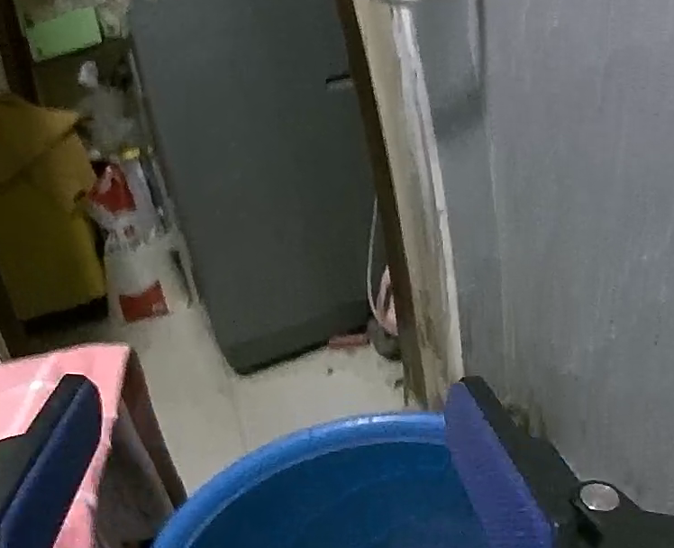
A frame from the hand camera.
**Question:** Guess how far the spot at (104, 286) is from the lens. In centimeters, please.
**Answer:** 162.7cm

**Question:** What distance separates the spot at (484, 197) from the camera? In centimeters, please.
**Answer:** 84.3cm

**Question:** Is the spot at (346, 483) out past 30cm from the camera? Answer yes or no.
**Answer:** yes

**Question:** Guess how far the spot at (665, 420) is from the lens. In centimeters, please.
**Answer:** 57.2cm

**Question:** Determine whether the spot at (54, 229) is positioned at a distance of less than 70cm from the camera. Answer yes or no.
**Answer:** no

